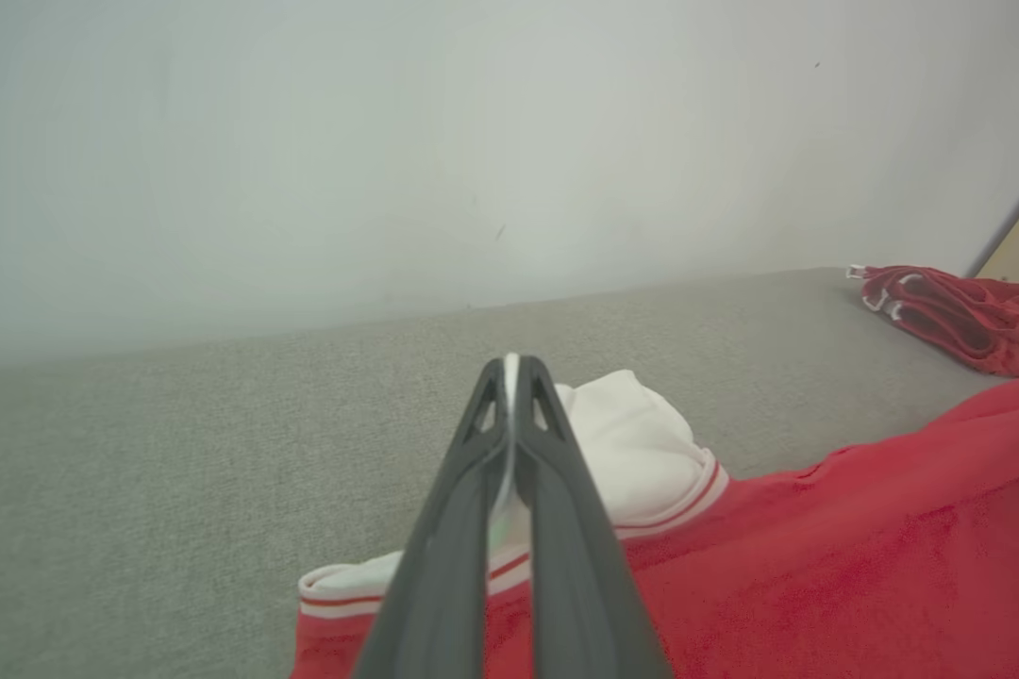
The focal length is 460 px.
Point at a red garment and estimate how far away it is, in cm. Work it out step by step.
Pixel: (969, 314)
Opposite edges: (949, 352), (962, 279)
Apparent span = √((962 - 949)² + (352 - 279)²) = 74 px
Physical span ≈ 6.5 cm
Depth = focal length · physical span / apparent span = 460 · 6.5 / 74 = 40.4 cm
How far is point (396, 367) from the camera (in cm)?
27.4
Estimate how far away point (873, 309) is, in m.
0.440
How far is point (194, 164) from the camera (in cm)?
34.5
